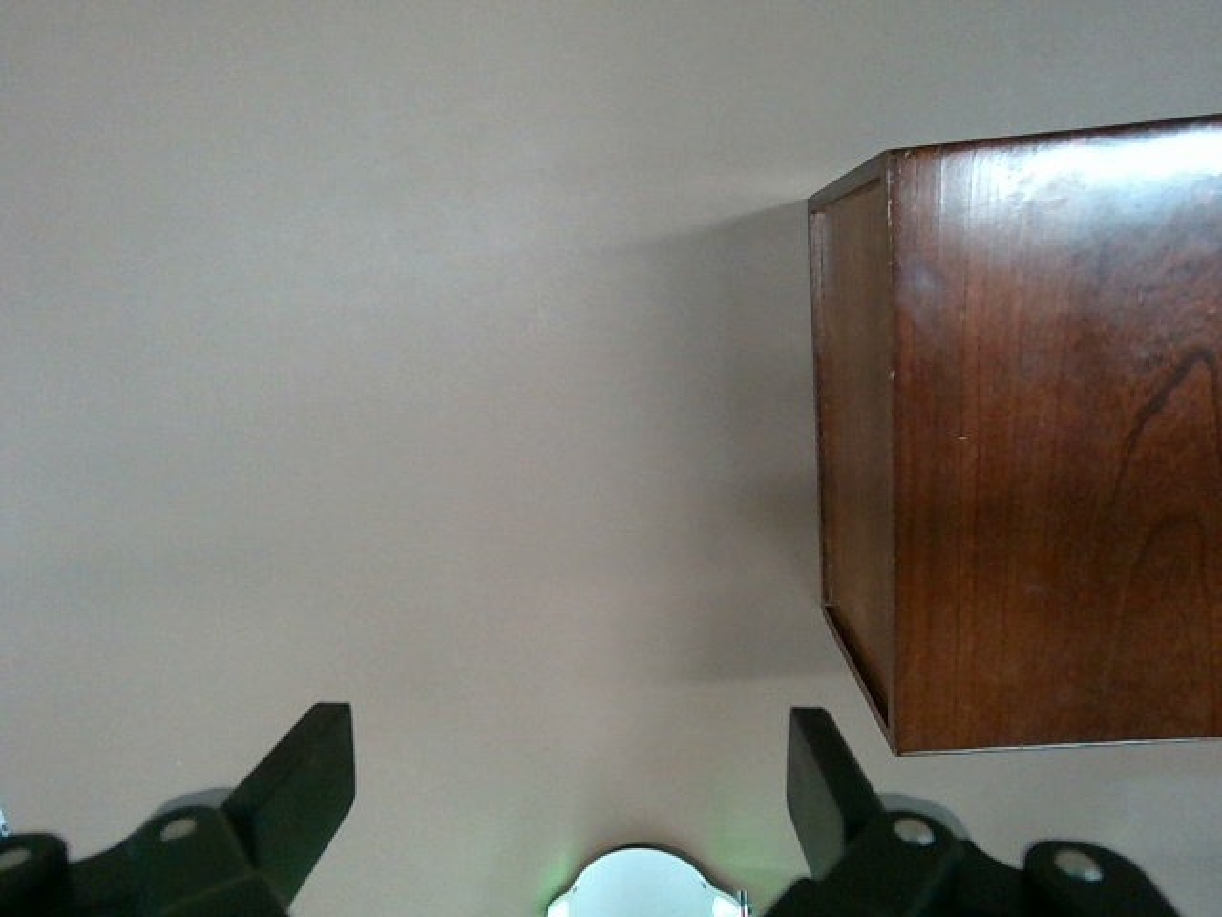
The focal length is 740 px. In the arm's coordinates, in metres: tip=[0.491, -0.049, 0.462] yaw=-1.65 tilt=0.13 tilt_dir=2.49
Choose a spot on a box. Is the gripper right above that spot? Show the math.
Box: at (1030, 421)
Spot straight below the gripper: (642, 433)
Offset right in the picture ~ 0.216 m
Offset up in the picture ~ 0.036 m
Picture right, in the arm's axes = (cos(yaw), sin(yaw)) = (cos(-1.65), sin(-1.65)) = (-0.079, -0.997)
Picture up, in the arm's axes = (-sin(yaw), cos(yaw)) = (0.997, -0.079)
Move = offset right * picture right + offset up * picture up = 0.216 * (-0.079, -0.997) + 0.036 * (0.997, -0.079) = (0.019, -0.218) m
New position = tip + move = (0.491, -0.049) + (0.019, -0.218) = (0.510, -0.267) m
Distance to move = sqrt(0.019**2 + (-0.218)**2) = 0.219 m
Lined up (within 0.02 m)? 0.219 >= 0.02, so no
